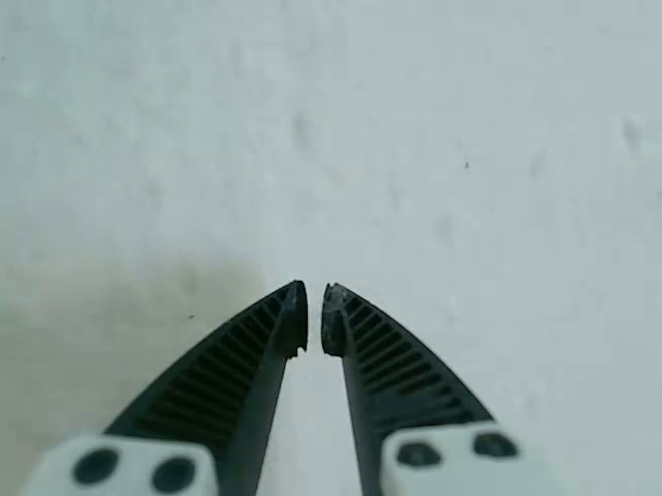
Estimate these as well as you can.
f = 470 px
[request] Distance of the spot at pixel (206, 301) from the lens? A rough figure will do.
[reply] 6 in
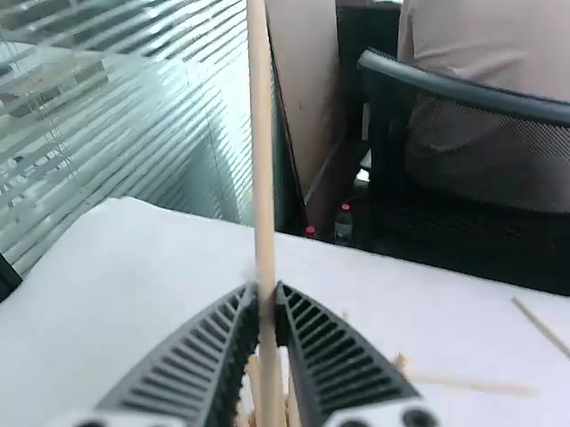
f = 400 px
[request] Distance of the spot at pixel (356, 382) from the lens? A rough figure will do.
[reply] 4 in
